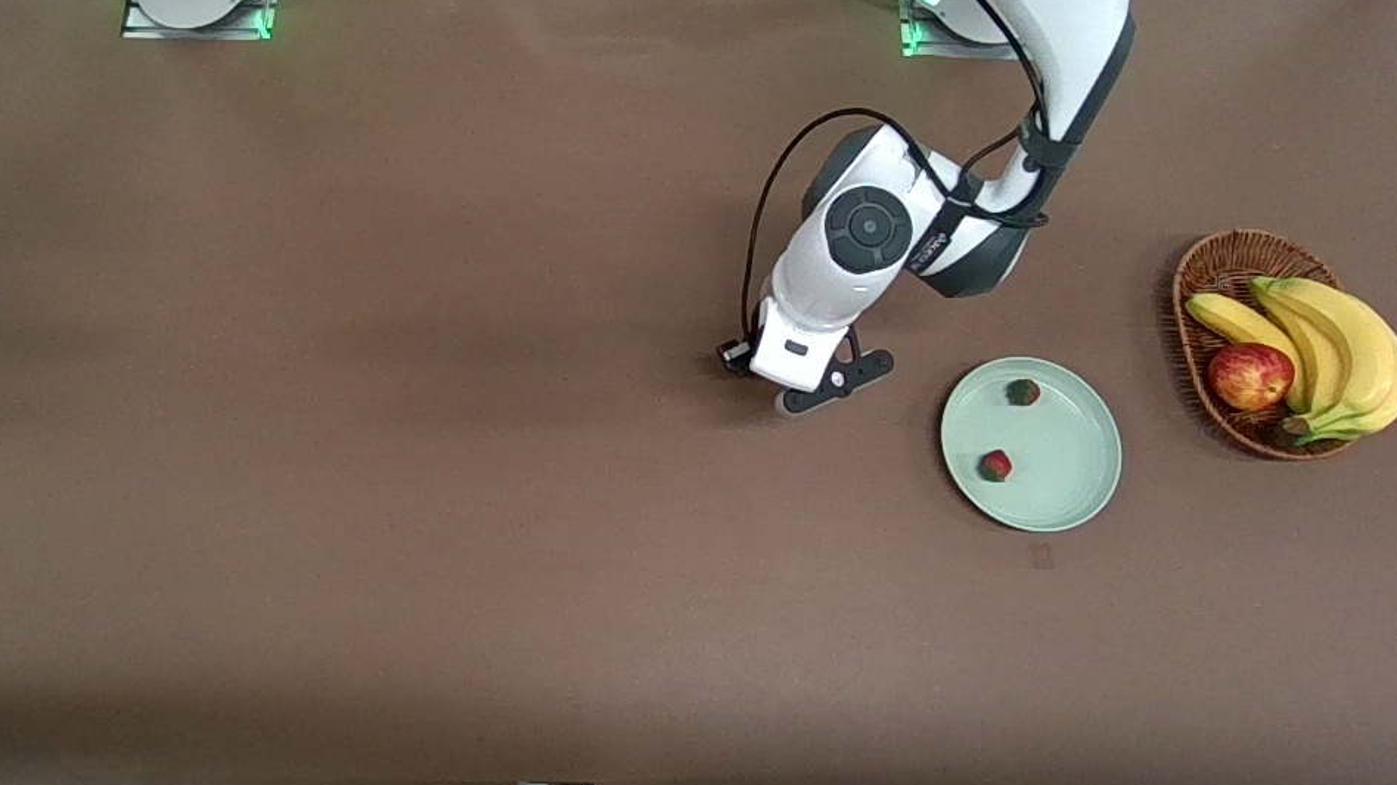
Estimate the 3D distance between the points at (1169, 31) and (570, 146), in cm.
80.0
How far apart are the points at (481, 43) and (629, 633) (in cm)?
75.7
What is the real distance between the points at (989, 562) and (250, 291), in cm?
89.3
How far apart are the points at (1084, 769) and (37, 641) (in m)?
1.090
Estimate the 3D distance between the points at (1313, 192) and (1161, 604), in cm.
57.2
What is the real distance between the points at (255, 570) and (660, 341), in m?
0.515
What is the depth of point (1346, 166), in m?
1.199
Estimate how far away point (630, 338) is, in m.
1.121
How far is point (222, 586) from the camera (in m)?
1.030
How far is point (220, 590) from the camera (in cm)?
102.9
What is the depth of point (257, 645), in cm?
101.0
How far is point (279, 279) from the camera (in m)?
1.147
